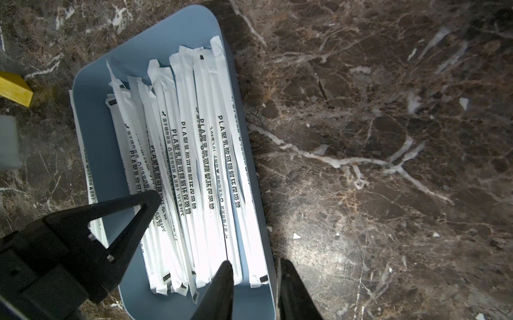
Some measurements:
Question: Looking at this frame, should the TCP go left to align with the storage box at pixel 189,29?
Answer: Yes

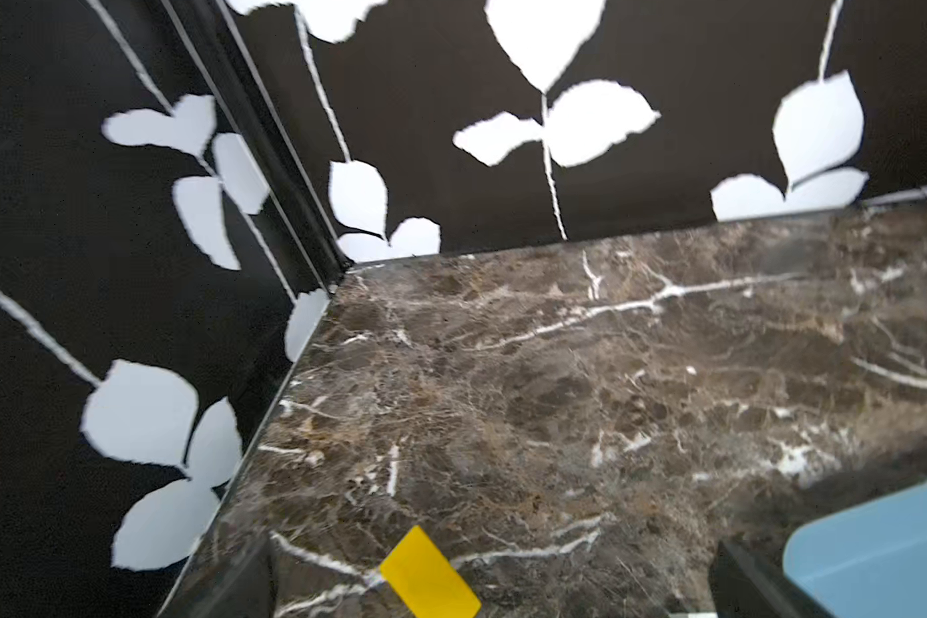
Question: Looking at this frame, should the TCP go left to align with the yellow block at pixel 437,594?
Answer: Yes

